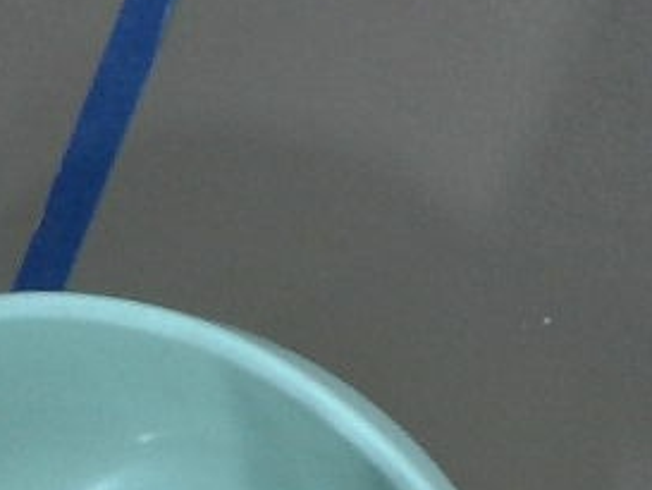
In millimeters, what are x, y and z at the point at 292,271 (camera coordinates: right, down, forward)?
(-6, 5, 197)

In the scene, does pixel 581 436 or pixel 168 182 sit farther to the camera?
pixel 168 182

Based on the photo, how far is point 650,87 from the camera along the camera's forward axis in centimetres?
17.7

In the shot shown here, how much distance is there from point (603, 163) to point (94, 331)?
0.280ft

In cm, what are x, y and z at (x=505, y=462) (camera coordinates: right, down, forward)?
(3.1, 3.7, 18.7)

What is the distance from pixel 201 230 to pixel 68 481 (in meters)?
0.05

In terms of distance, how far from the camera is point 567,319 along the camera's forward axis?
7.20 inches

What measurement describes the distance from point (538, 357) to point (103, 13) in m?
0.10

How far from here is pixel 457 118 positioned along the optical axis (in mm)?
187

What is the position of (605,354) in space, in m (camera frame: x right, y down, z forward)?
(0.047, 0.018, 0.181)

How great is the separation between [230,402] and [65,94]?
0.223 feet

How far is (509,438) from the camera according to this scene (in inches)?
7.35

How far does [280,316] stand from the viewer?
7.81 inches

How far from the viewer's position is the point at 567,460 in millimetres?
184

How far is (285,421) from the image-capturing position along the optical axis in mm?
184

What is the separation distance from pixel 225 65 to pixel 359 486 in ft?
0.25

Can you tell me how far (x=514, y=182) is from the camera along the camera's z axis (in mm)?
184

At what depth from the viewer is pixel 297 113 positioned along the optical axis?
0.641 ft
